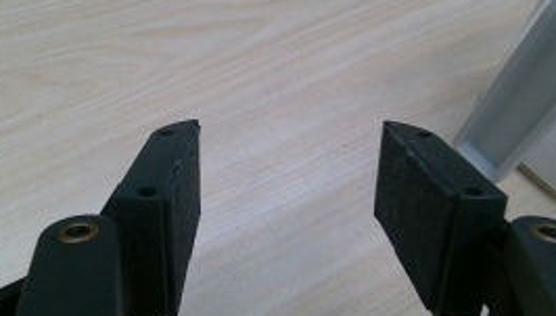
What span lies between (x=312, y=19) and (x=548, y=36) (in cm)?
13.5

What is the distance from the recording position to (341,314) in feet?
0.501

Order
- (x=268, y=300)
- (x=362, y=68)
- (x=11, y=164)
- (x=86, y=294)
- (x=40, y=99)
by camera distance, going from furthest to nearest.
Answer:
1. (x=362, y=68)
2. (x=40, y=99)
3. (x=11, y=164)
4. (x=268, y=300)
5. (x=86, y=294)

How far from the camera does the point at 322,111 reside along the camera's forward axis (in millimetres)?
206

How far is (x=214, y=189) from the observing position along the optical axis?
0.579 ft

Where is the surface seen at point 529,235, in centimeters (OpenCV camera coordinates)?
(4.0, 1.2, 7.3)

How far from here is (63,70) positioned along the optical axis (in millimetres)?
206

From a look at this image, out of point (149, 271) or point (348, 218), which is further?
point (348, 218)

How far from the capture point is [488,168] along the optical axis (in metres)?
0.162

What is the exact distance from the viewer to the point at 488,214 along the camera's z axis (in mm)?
79

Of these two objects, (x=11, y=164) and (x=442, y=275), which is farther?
(x=11, y=164)

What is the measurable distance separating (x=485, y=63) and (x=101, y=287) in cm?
23.0

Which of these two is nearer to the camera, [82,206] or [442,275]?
[442,275]

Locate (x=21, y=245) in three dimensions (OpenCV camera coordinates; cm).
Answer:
(-9.0, 3.1, 15.5)

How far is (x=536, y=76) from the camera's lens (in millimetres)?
137

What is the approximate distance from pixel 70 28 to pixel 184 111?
0.082 m

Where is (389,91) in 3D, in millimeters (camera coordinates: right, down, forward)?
(53, -32, 219)

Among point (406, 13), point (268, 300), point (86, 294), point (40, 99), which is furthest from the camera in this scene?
point (406, 13)

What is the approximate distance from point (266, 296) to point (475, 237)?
89mm

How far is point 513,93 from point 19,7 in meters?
0.232

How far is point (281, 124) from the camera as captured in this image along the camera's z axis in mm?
199

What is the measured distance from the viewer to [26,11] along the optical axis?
228 millimetres
